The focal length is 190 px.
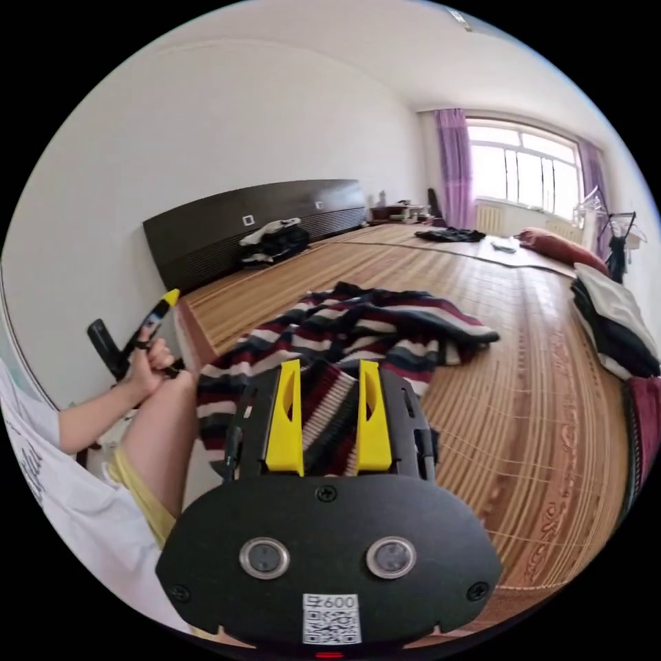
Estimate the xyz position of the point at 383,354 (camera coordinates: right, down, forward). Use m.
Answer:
(0.097, 0.031, 0.350)

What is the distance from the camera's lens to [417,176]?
2.900 meters

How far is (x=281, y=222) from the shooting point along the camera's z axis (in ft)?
3.602

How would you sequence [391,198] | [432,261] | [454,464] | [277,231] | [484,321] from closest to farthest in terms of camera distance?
[454,464] → [484,321] → [432,261] → [277,231] → [391,198]

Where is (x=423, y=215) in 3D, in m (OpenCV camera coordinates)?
(1.441, -1.899, 2.465)

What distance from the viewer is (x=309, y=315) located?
48.7 centimetres

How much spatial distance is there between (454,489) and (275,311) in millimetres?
620

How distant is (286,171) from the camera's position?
1416 mm

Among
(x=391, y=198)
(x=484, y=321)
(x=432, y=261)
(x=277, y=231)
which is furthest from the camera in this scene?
(x=391, y=198)

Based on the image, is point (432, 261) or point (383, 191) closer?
point (432, 261)

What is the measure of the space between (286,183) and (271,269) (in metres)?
1.124

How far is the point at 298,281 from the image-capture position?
0.800 m

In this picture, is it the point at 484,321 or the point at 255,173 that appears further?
the point at 255,173

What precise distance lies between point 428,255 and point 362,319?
68.9 cm

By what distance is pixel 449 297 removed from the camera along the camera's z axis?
511 millimetres

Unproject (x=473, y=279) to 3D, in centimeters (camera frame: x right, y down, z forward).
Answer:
(52.6, -21.7, 58.3)

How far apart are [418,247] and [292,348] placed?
3.113 ft

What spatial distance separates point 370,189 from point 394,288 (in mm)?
2524

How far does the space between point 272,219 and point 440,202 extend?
13.015 ft

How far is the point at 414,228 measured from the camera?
1.590m

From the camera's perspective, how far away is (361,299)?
484mm

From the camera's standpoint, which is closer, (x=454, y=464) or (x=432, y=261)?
(x=454, y=464)

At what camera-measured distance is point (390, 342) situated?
366 mm
